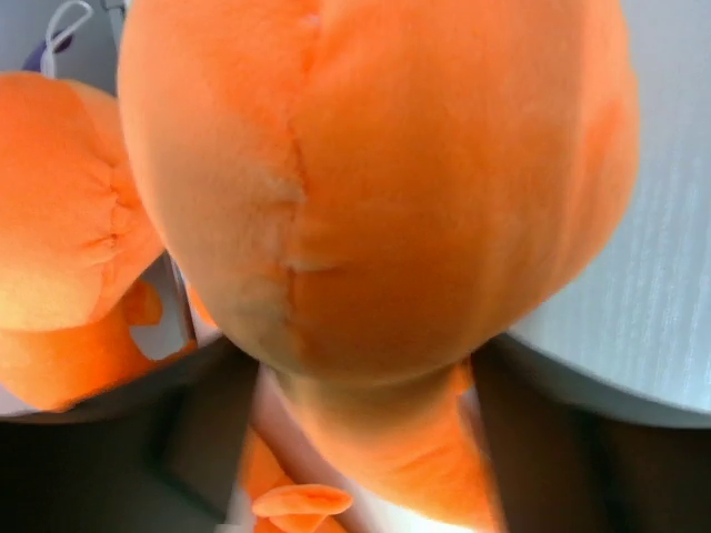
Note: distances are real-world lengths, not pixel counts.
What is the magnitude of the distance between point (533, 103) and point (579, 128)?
0.013 metres

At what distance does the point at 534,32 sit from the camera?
2.91 inches

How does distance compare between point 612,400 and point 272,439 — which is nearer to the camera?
point 612,400

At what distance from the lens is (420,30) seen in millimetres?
69

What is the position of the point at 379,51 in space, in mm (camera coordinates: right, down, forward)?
(3, -35, 70)

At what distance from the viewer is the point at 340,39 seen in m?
0.071

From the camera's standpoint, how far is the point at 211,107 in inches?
2.98

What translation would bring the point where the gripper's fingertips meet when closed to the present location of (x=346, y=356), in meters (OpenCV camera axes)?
(-0.004, 0.000, -0.056)

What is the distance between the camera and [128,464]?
0.065 metres

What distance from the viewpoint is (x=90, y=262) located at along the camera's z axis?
0.615 ft

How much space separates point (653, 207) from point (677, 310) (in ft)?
0.104

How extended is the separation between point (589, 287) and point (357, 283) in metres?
0.089

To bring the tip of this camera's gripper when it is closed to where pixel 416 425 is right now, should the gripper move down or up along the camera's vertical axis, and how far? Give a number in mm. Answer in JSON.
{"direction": "down", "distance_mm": 29}

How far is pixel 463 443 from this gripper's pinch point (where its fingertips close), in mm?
56

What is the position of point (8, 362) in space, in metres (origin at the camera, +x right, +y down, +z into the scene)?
(-0.166, 0.045, 0.202)

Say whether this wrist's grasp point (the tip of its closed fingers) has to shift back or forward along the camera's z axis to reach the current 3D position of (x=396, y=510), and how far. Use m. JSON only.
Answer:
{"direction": "forward", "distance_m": 0.064}

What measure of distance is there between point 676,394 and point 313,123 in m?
0.137

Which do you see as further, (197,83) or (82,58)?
(82,58)

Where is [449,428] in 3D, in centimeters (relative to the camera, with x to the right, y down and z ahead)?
(2.9, 5.3, 14.2)

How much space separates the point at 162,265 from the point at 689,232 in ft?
0.812

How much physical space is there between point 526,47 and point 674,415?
6.2 centimetres

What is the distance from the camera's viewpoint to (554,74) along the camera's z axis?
3.05 inches

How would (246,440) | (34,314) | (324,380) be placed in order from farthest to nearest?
(34,314), (246,440), (324,380)

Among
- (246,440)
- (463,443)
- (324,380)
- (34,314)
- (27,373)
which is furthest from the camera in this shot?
(27,373)

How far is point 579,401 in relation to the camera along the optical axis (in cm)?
7.4

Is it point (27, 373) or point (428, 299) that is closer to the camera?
point (428, 299)

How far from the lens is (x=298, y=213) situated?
8.0 centimetres
